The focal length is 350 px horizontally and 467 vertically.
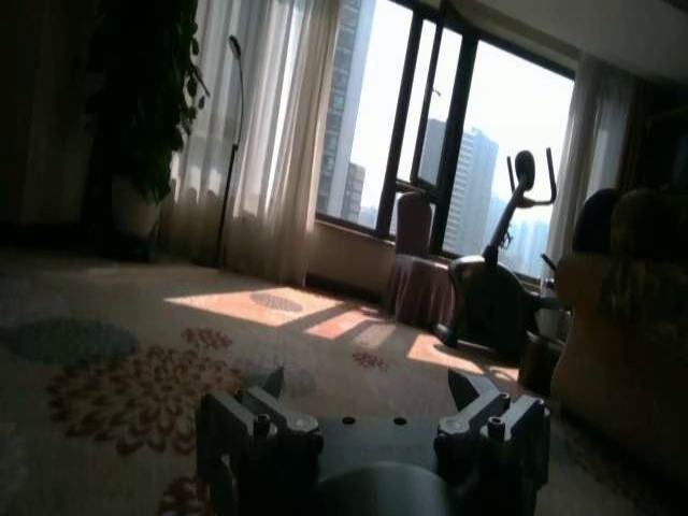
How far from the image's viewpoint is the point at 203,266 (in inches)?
112.17

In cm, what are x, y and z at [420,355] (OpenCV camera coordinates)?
(44.7, 43.0, 215.6)

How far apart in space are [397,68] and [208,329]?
2.793m

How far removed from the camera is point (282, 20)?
3080 mm

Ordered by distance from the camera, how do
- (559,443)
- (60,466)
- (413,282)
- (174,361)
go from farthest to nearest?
(413,282)
(559,443)
(174,361)
(60,466)

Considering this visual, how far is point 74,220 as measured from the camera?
2.501m

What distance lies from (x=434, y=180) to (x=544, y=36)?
4.985 feet

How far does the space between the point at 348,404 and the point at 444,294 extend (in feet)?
6.282

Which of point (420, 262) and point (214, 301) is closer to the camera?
point (214, 301)

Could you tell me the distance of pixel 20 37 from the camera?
193.8 centimetres

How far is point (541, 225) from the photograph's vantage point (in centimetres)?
377.3

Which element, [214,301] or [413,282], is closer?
[214,301]

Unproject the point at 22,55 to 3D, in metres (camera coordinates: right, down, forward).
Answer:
(-1.824, -0.868, 1.945)

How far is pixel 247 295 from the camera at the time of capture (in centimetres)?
238.8

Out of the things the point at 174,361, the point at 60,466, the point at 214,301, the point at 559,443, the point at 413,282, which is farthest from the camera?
the point at 413,282

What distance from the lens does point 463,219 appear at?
372.7 centimetres

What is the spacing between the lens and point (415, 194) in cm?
343.8

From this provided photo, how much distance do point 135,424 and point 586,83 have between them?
4.449 m

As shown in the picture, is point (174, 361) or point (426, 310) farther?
point (426, 310)

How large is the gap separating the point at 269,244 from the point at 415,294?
4.359ft

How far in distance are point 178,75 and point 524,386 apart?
2.688 metres

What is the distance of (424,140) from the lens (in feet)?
11.042

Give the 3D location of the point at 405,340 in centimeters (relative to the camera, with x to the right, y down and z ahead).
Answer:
(40.0, 40.6, 243.6)
